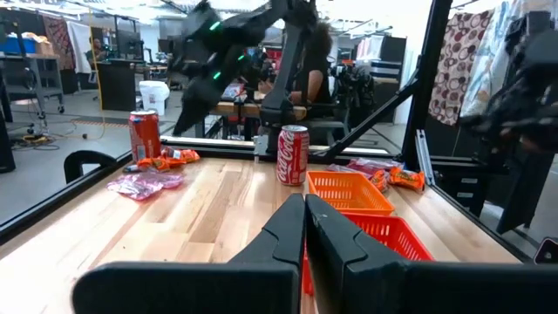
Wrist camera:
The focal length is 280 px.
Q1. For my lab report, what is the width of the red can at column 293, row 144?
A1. About 63 mm

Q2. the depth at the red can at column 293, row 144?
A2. About 586 mm

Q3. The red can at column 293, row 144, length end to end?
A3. About 125 mm

